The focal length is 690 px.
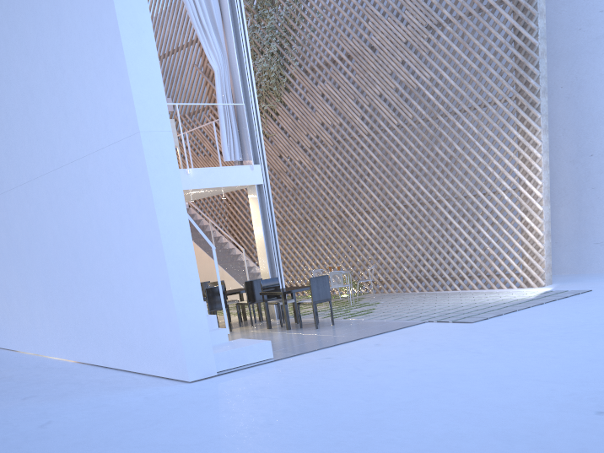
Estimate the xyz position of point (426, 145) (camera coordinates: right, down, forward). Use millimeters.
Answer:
(1276, -774, 7709)

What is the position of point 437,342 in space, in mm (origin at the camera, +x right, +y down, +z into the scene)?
(865, 711, 4451)

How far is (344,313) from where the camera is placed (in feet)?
21.8

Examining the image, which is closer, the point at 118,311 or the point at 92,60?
the point at 92,60

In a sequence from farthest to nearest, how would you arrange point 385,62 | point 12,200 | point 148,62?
point 385,62 > point 12,200 > point 148,62

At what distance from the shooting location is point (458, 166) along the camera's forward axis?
8.81 meters

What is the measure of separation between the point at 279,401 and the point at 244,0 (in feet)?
22.6

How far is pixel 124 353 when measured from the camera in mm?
4925

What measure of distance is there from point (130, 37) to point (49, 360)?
3093 millimetres

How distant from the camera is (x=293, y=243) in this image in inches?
367

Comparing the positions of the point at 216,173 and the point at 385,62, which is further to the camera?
the point at 385,62

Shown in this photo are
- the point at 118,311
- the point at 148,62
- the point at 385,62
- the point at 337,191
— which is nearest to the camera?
the point at 148,62

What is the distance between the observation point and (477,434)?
2.41 meters

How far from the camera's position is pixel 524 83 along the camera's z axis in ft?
22.6

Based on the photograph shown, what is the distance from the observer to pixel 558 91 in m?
7.70

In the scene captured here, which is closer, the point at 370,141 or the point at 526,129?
the point at 526,129

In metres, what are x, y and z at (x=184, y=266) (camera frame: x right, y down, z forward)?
(-0.69, 0.24, 4.25)

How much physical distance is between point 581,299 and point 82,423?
396cm

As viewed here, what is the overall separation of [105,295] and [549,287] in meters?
4.06

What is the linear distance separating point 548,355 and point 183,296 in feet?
6.91

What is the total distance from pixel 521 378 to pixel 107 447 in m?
1.92

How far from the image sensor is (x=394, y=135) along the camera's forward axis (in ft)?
26.0

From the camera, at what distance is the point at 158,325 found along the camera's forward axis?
14.5 feet
